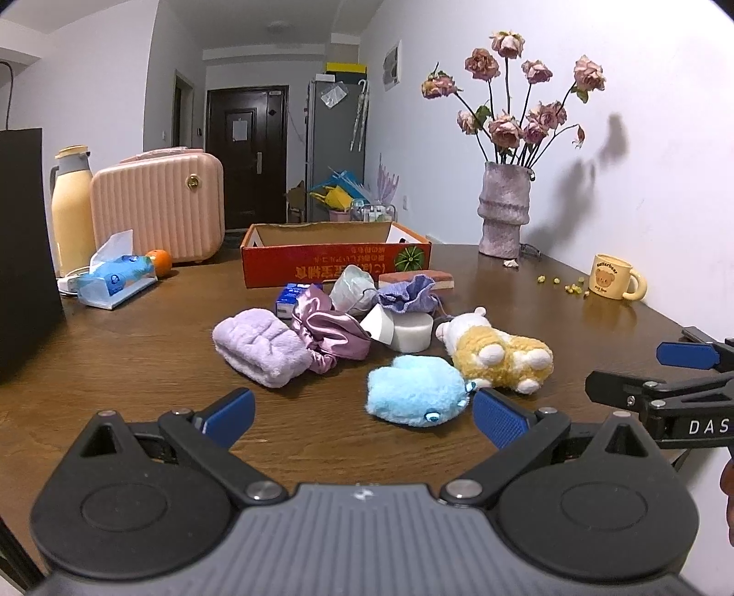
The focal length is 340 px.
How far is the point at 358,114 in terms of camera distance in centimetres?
288.8

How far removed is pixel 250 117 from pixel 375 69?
2.416 m

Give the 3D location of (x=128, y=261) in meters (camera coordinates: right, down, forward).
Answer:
(-0.424, -0.080, 0.504)

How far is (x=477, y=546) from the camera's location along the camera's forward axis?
43mm

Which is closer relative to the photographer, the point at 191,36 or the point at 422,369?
the point at 422,369

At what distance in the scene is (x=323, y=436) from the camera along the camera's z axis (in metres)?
0.259

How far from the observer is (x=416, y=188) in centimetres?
192.8

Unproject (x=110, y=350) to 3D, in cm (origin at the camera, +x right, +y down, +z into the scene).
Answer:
(-31.9, 5.6, 34.2)

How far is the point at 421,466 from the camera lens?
23.3 cm

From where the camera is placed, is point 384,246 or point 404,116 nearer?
point 384,246

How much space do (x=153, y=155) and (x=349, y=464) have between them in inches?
29.51

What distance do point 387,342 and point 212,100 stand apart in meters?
5.059

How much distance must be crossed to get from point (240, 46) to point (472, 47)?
154.16 inches

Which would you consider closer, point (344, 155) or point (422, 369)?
point (422, 369)

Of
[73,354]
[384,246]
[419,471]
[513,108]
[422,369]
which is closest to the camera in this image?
[419,471]

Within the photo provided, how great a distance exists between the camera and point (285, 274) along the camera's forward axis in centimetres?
55.4

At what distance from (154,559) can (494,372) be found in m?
0.301

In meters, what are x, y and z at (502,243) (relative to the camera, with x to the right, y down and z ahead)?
(0.342, -0.157, 0.800)

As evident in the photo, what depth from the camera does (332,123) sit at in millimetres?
2876

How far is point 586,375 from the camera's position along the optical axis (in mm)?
340

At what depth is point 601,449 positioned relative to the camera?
6.6cm

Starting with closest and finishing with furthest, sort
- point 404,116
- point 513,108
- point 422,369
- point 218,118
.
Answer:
point 422,369, point 513,108, point 404,116, point 218,118

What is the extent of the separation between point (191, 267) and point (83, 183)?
0.355 metres
